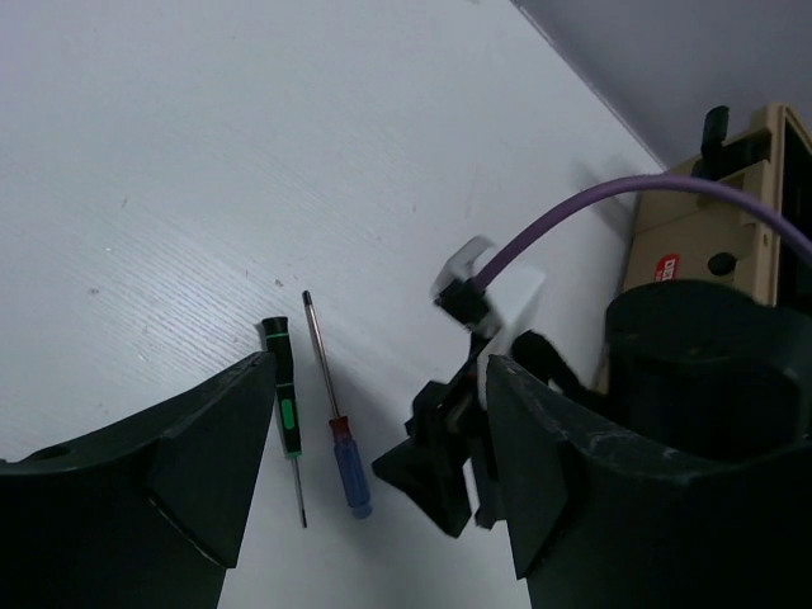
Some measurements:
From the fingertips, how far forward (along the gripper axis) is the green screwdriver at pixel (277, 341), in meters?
Looks like 0.123 meters.
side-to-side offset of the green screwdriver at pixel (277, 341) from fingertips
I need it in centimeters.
For the green screwdriver at pixel (277, 341): 8.0 centimeters to the left.
